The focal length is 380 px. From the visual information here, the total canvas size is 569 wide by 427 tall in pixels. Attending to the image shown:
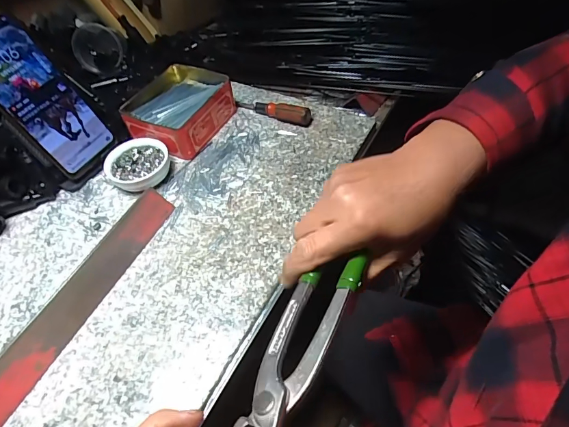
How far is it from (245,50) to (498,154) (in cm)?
44.1

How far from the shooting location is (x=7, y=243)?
424 millimetres

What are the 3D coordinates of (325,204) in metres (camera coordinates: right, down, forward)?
(0.028, -0.006, 0.252)

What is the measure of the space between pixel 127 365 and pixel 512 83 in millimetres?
381

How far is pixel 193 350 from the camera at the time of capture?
1.079ft

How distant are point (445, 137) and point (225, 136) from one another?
31.1cm

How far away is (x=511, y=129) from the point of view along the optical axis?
0.858 feet

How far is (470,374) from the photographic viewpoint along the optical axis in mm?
260

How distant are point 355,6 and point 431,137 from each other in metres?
0.391

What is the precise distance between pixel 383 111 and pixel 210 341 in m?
0.395

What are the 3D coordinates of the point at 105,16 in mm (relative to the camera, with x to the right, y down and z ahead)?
(-279, -309, 607)

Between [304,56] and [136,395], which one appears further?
[304,56]

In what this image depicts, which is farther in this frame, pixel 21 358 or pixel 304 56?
pixel 304 56

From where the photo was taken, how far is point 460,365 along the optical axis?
338mm

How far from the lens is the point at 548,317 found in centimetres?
21.8

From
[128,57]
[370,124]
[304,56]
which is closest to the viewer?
[370,124]

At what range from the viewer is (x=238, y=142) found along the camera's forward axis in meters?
0.496

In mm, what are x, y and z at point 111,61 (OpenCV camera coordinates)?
(-250, -221, 562)

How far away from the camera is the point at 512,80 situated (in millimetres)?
282

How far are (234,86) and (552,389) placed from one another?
1.709 feet

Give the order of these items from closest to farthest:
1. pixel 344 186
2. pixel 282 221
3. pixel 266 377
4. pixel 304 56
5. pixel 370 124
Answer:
pixel 266 377, pixel 344 186, pixel 282 221, pixel 370 124, pixel 304 56

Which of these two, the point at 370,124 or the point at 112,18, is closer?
the point at 370,124

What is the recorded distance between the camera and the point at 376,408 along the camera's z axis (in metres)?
0.530
